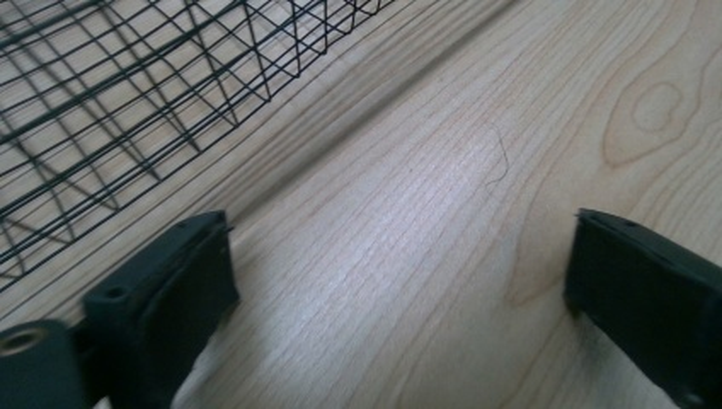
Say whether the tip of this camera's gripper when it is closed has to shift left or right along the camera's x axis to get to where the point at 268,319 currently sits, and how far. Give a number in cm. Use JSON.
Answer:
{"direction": "left", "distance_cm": 3.4}

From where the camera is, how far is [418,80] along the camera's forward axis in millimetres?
125

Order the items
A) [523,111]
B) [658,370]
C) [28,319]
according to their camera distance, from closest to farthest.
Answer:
1. [658,370]
2. [28,319]
3. [523,111]

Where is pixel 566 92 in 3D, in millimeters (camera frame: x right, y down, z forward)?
(69, -37, 122)

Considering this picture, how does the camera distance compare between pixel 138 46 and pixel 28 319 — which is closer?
pixel 28 319

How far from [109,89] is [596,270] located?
150 millimetres

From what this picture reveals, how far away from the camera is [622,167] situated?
110 millimetres

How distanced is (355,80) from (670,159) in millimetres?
101

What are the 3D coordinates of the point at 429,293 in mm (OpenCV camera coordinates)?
(18, 23, 95)

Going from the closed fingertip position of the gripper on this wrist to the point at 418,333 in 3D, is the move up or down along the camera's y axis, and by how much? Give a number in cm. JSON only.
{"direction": "down", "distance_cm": 2.6}

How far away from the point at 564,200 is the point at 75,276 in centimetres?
13.9

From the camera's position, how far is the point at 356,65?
12.8cm

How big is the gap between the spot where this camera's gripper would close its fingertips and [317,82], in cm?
5.5

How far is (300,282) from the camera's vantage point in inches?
3.85

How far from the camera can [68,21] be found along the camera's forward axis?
5.45 inches

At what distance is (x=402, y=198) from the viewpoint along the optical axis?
0.350 ft

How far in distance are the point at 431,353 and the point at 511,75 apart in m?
0.094

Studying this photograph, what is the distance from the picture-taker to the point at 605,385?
79 millimetres

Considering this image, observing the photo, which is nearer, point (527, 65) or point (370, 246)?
point (370, 246)

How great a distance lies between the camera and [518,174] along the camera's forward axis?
109 millimetres

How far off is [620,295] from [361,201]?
0.210 feet

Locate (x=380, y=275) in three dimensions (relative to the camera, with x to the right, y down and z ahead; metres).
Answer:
(0.006, 0.019, 0.098)

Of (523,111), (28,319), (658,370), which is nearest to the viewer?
(658,370)

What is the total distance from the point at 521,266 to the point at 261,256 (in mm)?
70

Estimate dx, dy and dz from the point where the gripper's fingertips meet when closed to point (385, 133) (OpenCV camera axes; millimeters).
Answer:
(-2, -29, 4)

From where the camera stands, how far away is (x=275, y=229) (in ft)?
0.343

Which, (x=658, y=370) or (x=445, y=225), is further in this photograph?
(x=445, y=225)
